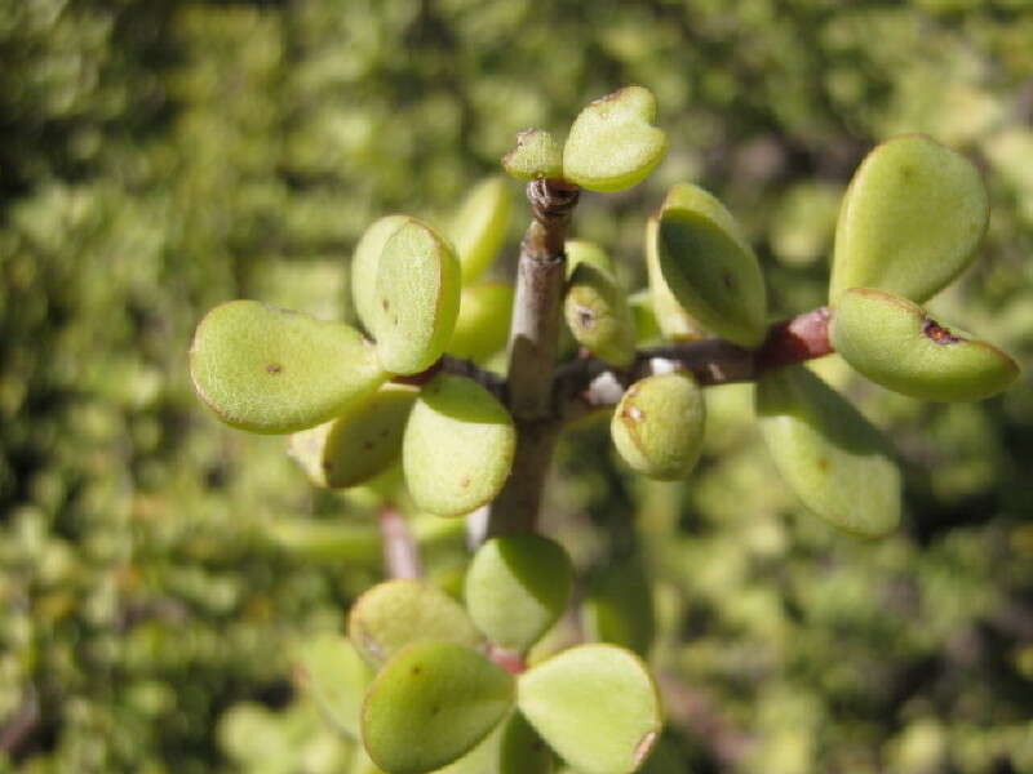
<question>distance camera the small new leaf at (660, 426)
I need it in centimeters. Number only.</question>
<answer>11.1</answer>
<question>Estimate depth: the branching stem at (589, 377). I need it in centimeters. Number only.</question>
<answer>12.1</answer>
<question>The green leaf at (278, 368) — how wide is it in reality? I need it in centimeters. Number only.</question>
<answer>0.9</answer>
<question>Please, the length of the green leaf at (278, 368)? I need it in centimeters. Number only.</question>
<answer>1.5</answer>
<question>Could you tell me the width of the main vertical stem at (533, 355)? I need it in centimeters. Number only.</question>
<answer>0.3</answer>
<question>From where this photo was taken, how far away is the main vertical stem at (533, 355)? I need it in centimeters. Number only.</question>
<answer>11.6</answer>
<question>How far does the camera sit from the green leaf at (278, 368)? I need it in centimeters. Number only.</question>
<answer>11.6</answer>
